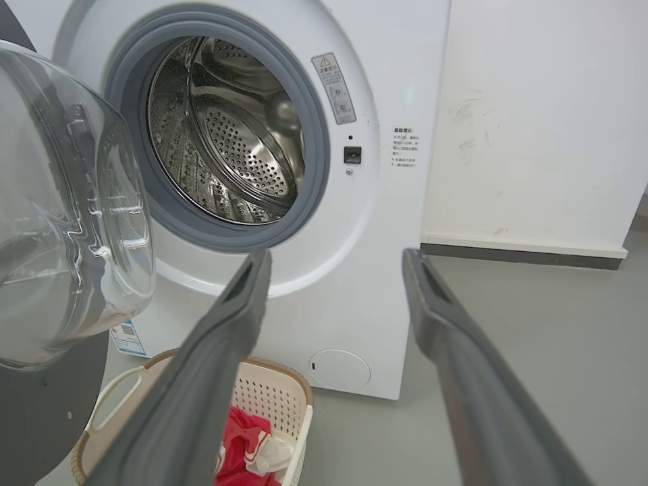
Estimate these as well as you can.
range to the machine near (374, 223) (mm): 454
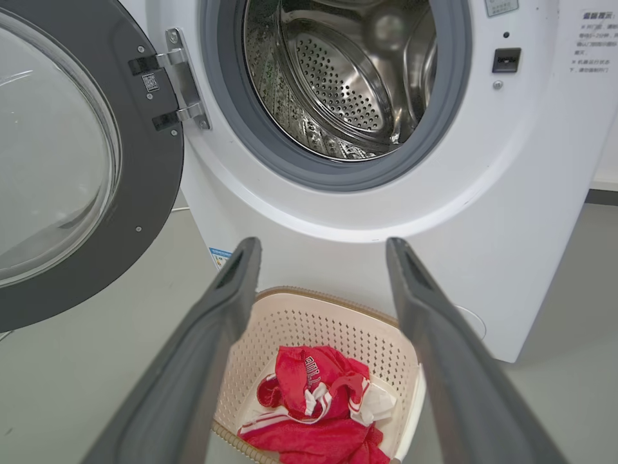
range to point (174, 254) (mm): 963
